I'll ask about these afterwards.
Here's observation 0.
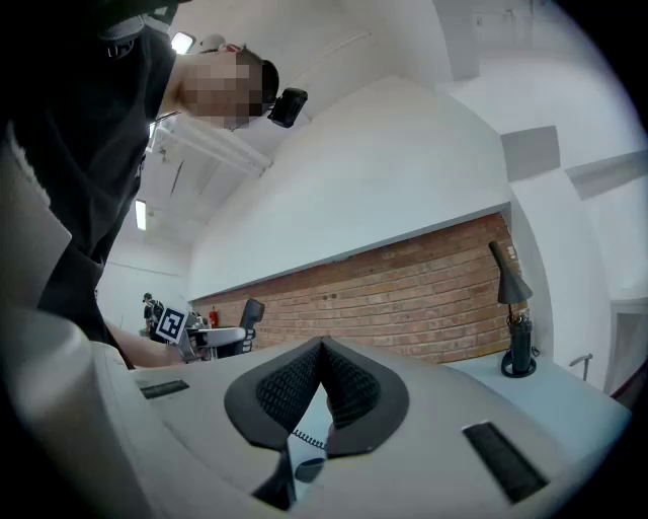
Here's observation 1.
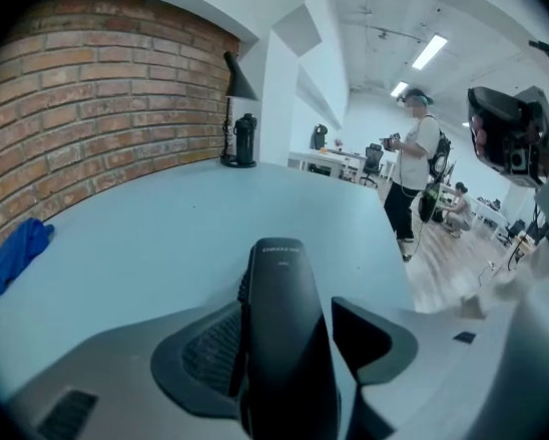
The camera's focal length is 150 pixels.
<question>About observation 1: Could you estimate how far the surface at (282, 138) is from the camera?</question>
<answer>roughly 96 centimetres</answer>
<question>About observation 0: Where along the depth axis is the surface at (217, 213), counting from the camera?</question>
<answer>roughly 245 centimetres</answer>
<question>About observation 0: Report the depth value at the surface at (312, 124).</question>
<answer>roughly 138 centimetres</answer>
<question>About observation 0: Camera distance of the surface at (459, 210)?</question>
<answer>roughly 55 centimetres</answer>
